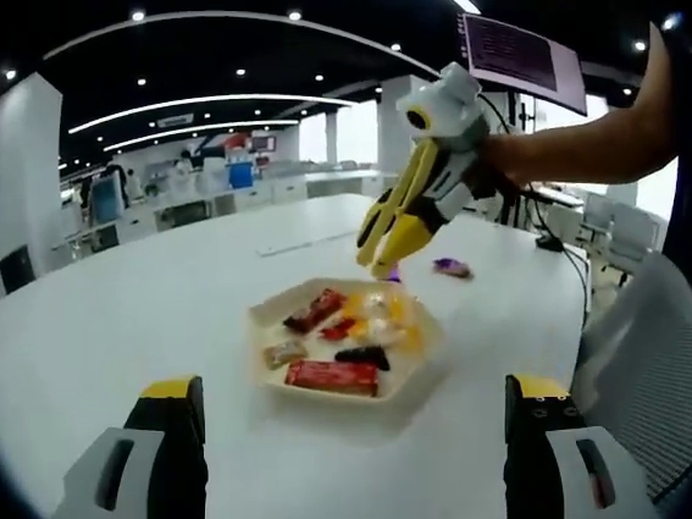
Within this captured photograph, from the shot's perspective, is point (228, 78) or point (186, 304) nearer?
point (186, 304)

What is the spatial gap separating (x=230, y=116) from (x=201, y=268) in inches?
248.86

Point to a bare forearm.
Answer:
(586, 143)

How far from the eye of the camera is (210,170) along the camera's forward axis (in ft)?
7.024

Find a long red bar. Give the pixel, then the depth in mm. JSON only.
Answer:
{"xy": [332, 376], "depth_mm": 209}

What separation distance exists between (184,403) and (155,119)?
6.806 meters

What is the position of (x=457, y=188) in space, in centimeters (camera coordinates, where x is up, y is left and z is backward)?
(6.2, -9.6, -20.4)

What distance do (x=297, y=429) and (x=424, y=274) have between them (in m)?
0.346

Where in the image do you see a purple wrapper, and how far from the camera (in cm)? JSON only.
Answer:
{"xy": [450, 266], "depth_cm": 44.2}

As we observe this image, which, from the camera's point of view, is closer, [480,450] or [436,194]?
[480,450]

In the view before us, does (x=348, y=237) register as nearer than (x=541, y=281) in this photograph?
No

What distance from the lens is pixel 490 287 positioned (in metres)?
0.389

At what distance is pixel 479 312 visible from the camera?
0.324 m

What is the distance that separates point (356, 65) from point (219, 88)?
2637 millimetres

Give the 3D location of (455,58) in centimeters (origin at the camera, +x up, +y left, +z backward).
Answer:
(325.9, -172.2, -291.3)

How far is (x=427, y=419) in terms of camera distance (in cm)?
17.9

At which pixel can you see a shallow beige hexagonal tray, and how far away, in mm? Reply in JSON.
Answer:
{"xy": [398, 369], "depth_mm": 230}

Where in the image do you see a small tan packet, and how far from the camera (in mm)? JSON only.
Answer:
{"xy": [283, 353], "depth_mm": 249}

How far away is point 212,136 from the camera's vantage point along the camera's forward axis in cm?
537.6

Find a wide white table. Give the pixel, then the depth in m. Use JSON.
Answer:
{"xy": [134, 326], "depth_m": 0.290}

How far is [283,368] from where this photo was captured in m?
0.236

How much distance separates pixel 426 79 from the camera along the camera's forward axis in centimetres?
393.6

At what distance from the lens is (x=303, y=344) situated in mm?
268
